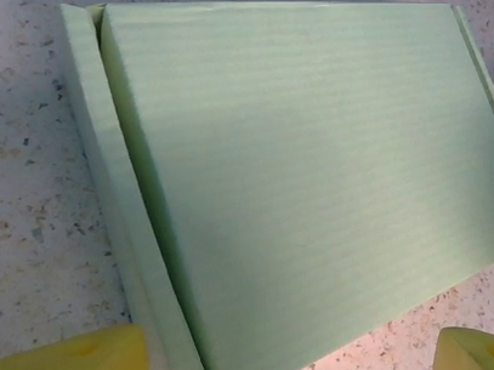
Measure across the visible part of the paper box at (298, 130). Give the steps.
Physical size ≈ 10.0 cm
Endpoints: (263, 2), (355, 337)
Size in pixels = √((355 − 263)² + (337 − 2)²) = 347 px
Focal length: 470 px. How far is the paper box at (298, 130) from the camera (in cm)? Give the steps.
Distance from the camera = focal length × physical size ÷ size in pixels = 470 × 10.0 ÷ 347 = 13.5 cm
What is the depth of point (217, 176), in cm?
11.9
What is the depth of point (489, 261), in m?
0.163
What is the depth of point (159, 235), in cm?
11.1
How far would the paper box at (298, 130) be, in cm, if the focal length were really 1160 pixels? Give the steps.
Distance from the camera = focal length × physical size ÷ size in pixels = 1160 × 10.0 ÷ 347 = 33.4 cm
